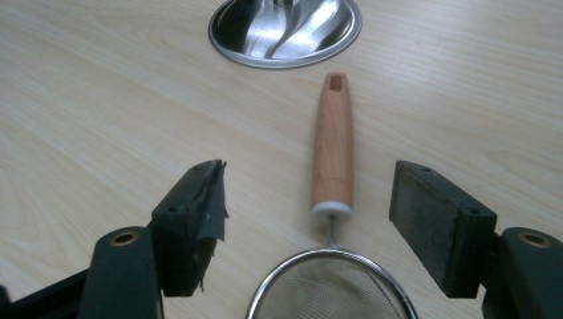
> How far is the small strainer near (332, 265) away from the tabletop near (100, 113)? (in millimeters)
I'd say 210 millimeters.
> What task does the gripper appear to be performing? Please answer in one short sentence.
The gripper appears to be positioning itself to grasp the handle of a strainer.
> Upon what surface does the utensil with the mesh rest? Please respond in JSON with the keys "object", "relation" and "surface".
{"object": "mesh utensil", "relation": "on", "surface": "table"}
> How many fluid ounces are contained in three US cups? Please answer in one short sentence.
Three US cups contain 24 US fluid ounces.
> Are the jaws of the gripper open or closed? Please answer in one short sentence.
The jaws of the gripper are open.
